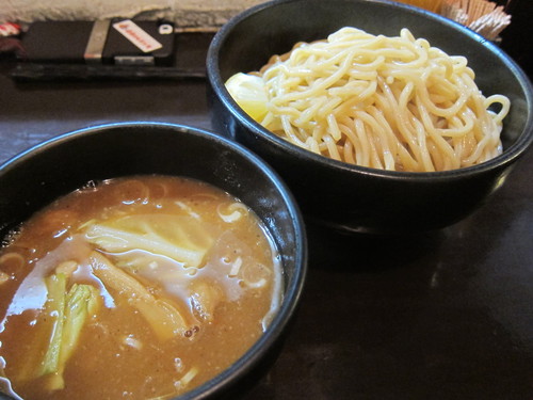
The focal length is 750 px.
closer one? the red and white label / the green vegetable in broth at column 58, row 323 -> the green vegetable in broth
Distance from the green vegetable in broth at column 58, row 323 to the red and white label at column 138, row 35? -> ~29.9 cm
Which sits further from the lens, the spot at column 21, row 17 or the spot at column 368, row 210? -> the spot at column 21, row 17
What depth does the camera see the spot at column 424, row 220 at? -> ~39.7 cm
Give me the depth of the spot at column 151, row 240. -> ~37.6 cm
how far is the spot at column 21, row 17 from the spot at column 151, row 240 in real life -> ~30.9 cm
